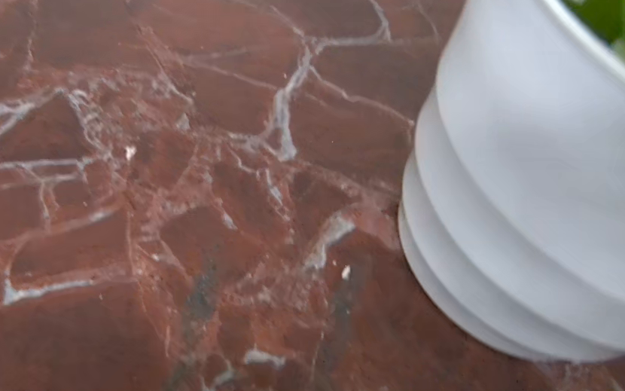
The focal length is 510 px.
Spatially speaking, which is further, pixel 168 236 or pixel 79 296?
pixel 168 236

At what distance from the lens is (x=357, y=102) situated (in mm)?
271

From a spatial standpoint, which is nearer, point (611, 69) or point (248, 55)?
point (611, 69)

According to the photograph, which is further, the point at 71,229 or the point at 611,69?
the point at 71,229

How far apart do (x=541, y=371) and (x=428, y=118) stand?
0.334 ft

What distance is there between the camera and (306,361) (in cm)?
18.9

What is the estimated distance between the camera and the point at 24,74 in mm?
220

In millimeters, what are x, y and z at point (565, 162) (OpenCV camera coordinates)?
(58, -7, 137)

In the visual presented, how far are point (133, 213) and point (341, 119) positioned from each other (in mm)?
114

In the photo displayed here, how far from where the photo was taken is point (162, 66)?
247mm

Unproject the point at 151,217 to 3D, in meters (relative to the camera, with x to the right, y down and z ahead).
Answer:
(-0.067, 0.008, 0.200)

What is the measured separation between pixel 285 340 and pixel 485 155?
0.090 m

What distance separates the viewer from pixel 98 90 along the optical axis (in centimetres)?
22.7

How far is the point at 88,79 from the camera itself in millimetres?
229

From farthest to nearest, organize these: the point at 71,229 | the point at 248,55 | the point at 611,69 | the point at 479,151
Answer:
the point at 248,55 > the point at 71,229 > the point at 479,151 > the point at 611,69

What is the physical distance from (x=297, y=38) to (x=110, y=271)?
16.4 centimetres

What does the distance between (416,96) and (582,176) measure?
15.8 centimetres

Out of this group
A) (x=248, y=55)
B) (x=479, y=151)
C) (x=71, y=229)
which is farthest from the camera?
(x=248, y=55)

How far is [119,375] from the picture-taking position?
6.47 inches

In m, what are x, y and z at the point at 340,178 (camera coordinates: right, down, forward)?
(0.010, -0.007, 0.240)

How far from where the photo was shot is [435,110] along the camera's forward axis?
0.183 m

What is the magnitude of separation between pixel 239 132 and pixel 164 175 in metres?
0.043

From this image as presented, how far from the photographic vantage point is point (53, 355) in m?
0.160
